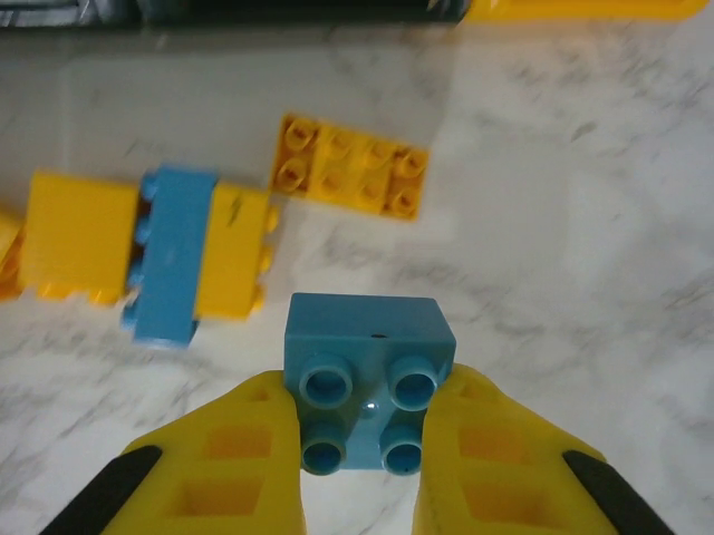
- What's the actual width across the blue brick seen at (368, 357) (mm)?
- I'd put it at 28 millimetres.
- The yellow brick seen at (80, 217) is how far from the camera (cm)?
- Roughly 14 centimetres from the viewpoint.
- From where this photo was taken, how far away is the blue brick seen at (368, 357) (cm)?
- Around 8 centimetres.
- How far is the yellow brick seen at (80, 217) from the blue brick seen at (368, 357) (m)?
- Around 0.12 metres, point to point.
